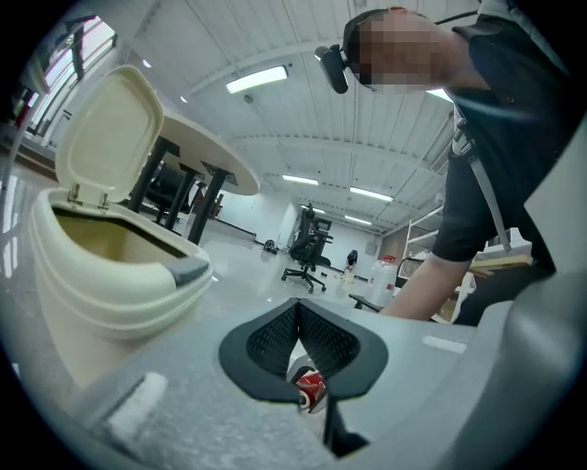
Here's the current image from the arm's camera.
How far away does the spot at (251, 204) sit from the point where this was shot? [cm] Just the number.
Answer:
622.4
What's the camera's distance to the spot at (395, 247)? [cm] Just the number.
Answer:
481.5
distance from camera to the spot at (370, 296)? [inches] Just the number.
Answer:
49.1
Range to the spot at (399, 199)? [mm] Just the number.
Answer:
3743
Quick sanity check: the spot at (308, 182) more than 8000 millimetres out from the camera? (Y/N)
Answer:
N
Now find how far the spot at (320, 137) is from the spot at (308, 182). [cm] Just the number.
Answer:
153.8
